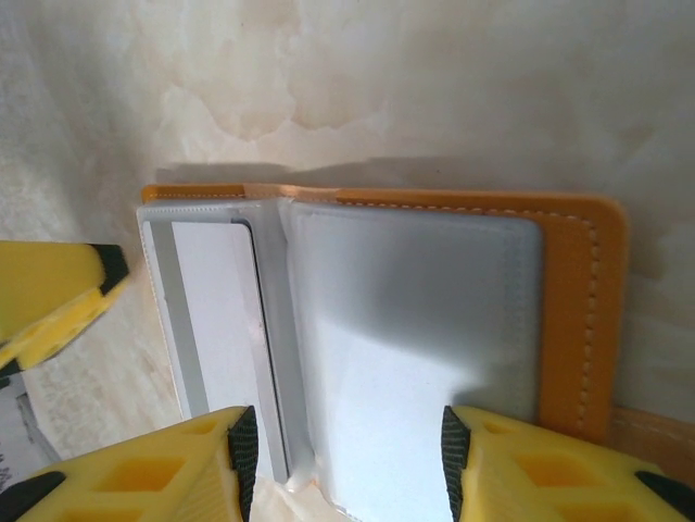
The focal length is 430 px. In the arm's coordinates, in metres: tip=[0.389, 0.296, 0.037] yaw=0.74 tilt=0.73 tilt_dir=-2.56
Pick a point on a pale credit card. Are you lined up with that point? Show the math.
Pale credit card: pixel (212, 315)
Where the gripper would land if lowered vertically: (388, 396)
Error right in the picture ≈ -0.062 m
Error up in the picture ≈ 0.004 m
Picture right, in the arm's axes = (cos(yaw), sin(yaw)) = (cos(0.74), sin(0.74)) = (0.738, 0.674)
Picture up, in the arm's axes = (-sin(yaw), cos(yaw)) = (-0.674, 0.738)
Move = error right · picture right + error up · picture up = -0.062 · (0.738, 0.674) + 0.004 · (-0.674, 0.738) = (-0.048, -0.039) m
Target = tip + move = (0.389, 0.296) + (-0.048, -0.039) = (0.341, 0.257) m
Length of the move = √((-0.048)² + (-0.039)²) = 0.062 m
Lined up (within 0.02 m)? 0.062 ≥ 0.02, so no
